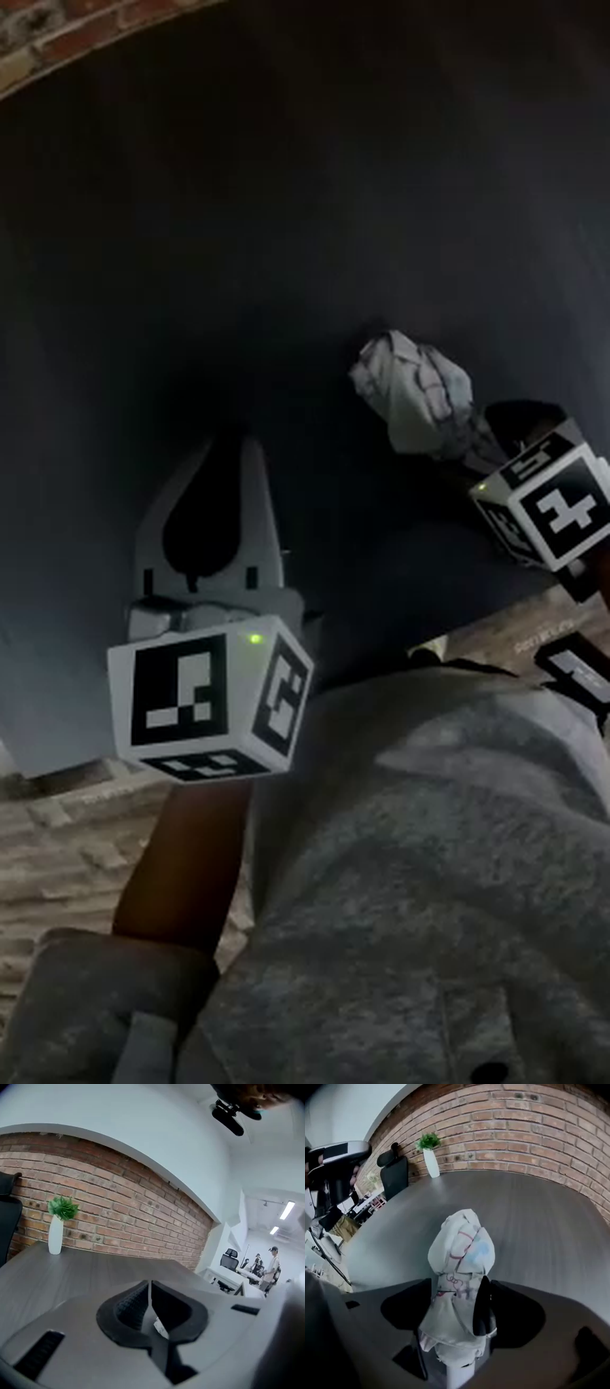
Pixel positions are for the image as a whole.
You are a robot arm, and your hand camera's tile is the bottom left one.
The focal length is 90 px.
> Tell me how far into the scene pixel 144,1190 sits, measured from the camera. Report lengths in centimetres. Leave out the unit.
62.1
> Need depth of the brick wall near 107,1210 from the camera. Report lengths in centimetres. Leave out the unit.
52.9
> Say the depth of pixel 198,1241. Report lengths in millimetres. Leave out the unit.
1167
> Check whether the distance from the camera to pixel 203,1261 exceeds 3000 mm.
no
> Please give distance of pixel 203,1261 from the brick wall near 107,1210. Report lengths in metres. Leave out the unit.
1.440
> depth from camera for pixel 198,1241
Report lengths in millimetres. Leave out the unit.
1176
